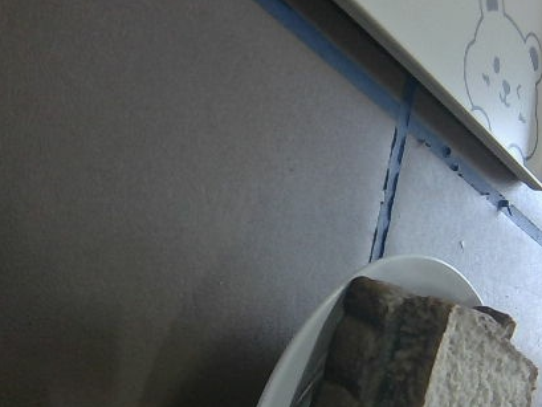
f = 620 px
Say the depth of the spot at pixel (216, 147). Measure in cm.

22.0

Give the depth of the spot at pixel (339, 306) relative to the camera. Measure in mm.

216

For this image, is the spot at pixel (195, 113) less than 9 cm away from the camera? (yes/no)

no

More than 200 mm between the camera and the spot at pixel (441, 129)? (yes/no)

yes

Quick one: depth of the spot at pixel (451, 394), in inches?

8.3

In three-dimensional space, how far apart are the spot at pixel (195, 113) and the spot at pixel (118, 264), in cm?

5.9

